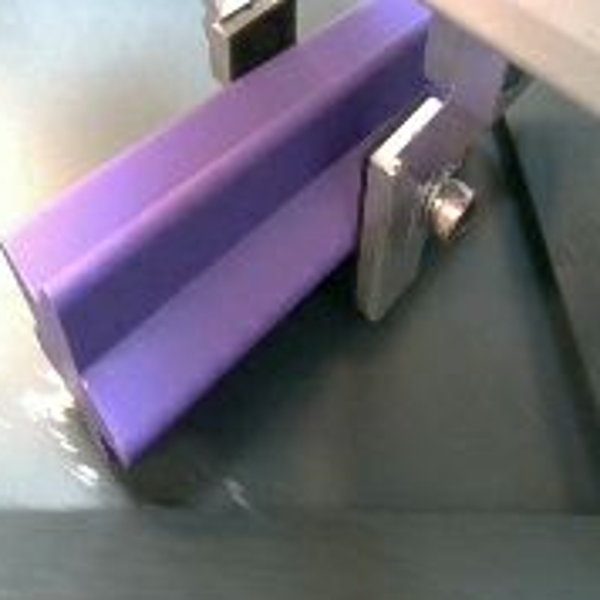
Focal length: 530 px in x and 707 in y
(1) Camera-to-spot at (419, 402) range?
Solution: approximately 13.7 cm
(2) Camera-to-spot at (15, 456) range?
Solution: approximately 12.0 cm
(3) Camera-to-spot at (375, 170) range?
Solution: approximately 11.8 cm
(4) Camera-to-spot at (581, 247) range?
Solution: approximately 14.7 cm
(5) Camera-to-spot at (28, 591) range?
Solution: approximately 8.2 cm
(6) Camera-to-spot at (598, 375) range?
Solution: approximately 13.2 cm
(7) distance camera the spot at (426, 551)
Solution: approximately 9.8 cm
